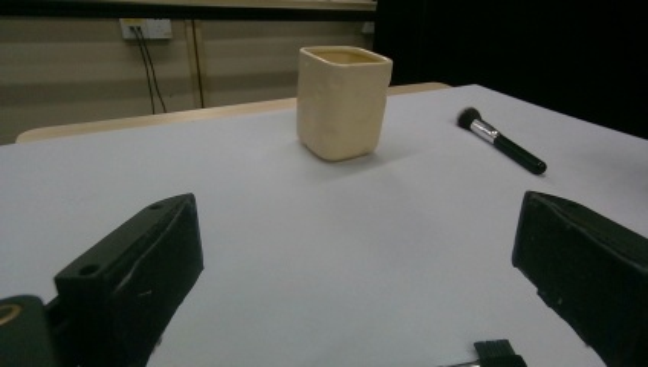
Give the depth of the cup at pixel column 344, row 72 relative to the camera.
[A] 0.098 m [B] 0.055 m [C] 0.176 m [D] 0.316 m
[D] 0.316 m
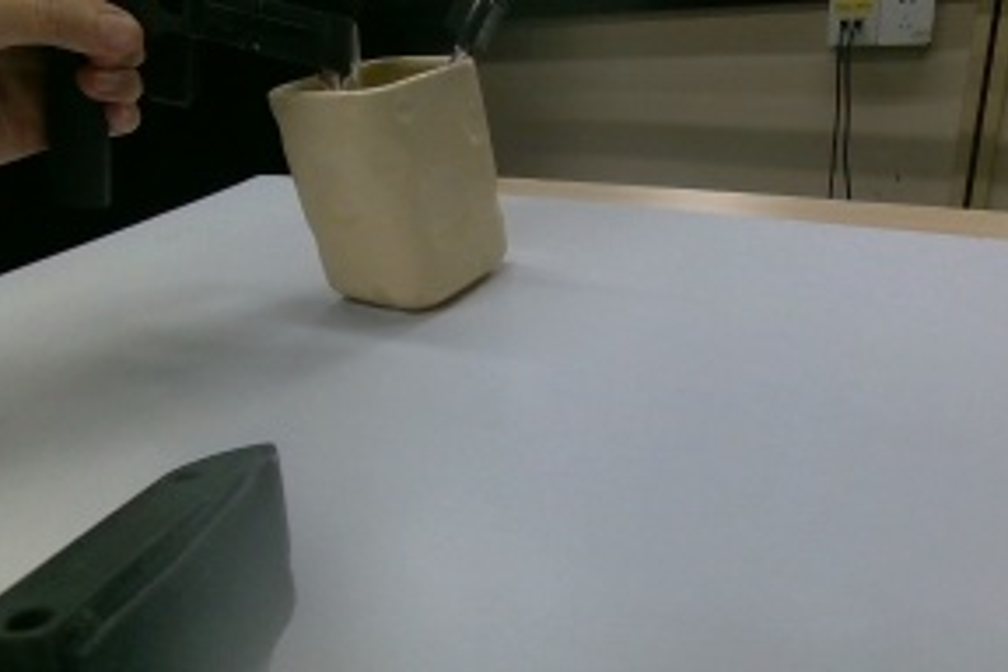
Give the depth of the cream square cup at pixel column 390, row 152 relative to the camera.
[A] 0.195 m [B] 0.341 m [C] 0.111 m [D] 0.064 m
[B] 0.341 m
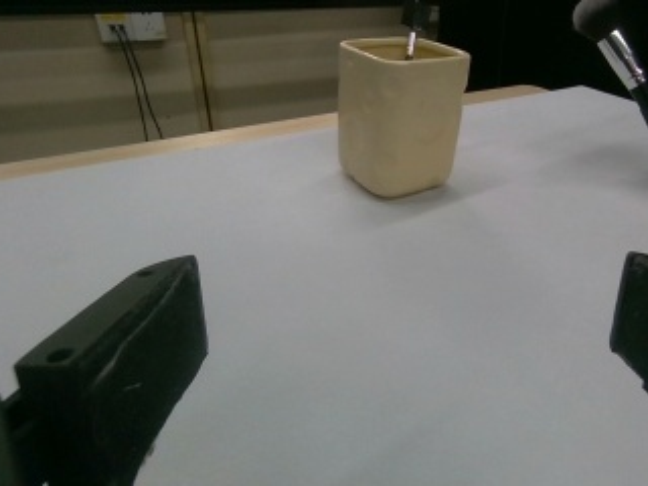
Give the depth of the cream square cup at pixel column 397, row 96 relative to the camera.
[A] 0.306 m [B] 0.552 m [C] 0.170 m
[A] 0.306 m
